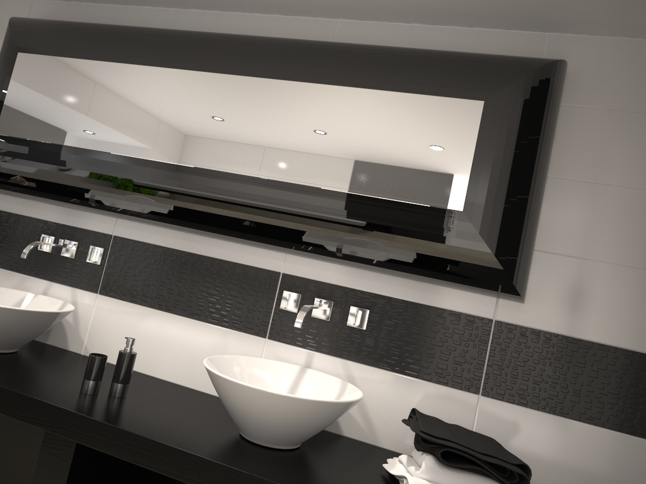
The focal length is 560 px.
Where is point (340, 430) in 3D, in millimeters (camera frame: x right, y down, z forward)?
(69, 797, 2151)

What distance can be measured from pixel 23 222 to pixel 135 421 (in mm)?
1456

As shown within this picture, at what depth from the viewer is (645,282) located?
1.93 meters

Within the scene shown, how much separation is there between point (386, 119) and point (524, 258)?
0.69 meters

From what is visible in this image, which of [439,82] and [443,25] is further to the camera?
[443,25]

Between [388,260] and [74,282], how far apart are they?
5.00 ft

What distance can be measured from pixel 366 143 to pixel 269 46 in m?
0.61

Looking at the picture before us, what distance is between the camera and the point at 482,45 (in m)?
2.23

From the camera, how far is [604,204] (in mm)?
2007

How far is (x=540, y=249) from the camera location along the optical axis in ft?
6.71

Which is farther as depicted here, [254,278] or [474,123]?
[254,278]

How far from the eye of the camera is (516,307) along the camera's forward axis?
6.69ft

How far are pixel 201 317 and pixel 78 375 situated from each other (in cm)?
52

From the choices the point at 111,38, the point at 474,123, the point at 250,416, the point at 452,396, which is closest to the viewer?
the point at 250,416

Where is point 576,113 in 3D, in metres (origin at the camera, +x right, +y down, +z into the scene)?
(0.95, -0.41, 2.08)

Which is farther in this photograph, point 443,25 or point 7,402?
point 443,25

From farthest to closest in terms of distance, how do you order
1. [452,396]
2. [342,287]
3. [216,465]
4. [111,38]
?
[111,38]
[342,287]
[452,396]
[216,465]

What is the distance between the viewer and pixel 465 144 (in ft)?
6.31

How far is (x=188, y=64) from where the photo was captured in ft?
7.57

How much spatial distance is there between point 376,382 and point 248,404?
0.61 metres

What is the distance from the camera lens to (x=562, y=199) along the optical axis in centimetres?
205

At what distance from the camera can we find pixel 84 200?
246 centimetres

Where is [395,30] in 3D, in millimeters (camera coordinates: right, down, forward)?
(305, -810, 2343)
